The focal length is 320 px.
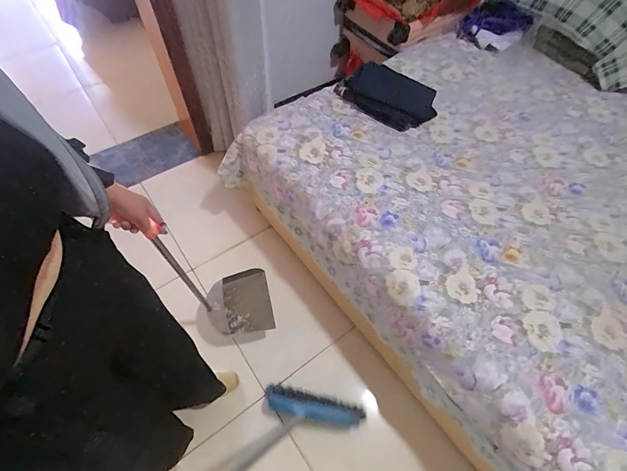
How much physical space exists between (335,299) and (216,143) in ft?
3.400

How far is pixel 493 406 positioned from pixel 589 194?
810 millimetres

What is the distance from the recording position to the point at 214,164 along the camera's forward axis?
5.491ft

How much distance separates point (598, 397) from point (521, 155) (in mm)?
798

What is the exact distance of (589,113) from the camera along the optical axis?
1290mm

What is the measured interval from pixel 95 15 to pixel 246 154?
182.4cm

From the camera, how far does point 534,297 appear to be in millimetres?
867

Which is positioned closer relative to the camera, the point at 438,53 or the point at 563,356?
the point at 563,356

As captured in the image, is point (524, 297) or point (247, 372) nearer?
point (524, 297)

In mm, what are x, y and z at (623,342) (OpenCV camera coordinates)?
(781, 270, 818)

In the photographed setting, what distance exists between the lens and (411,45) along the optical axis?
4.672 feet

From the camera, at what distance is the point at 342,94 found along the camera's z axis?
1.234 m

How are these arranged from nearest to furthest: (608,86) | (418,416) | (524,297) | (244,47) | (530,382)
(530,382) < (524,297) < (244,47) < (418,416) < (608,86)

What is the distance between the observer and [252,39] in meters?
1.037

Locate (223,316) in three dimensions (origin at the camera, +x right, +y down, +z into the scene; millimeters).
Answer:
(-328, 294, 1177)

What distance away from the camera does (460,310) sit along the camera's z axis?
84.4 centimetres

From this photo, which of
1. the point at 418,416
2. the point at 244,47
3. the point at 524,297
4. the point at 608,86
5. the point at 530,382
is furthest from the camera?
the point at 608,86

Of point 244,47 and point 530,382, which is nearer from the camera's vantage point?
point 530,382

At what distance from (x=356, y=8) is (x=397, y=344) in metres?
1.381

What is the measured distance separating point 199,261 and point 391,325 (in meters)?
0.948

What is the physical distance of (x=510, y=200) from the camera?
1.058m

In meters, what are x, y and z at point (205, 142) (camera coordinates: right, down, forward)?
(-0.589, -0.508, 1.762)

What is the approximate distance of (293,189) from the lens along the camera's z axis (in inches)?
41.98
